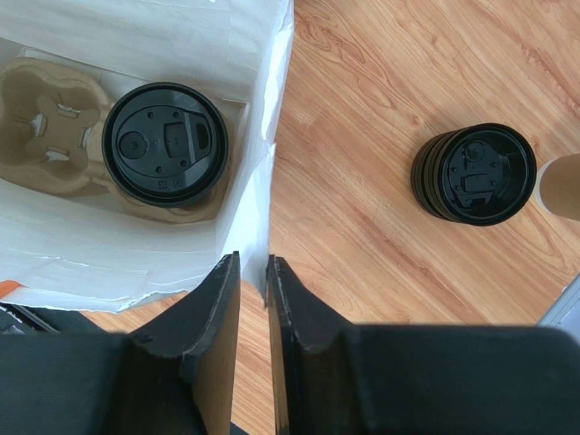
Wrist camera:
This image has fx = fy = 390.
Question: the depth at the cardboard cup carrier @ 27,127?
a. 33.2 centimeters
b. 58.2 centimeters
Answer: a.

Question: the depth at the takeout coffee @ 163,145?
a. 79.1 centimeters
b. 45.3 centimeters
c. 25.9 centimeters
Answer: c.

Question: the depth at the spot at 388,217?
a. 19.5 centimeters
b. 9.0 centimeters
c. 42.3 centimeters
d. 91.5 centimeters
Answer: c.

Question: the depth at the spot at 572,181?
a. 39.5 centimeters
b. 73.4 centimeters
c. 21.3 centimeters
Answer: a.

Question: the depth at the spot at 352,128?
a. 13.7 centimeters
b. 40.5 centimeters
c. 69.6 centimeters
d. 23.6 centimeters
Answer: b.

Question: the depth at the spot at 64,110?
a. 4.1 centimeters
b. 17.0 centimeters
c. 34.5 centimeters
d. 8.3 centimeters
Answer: c.

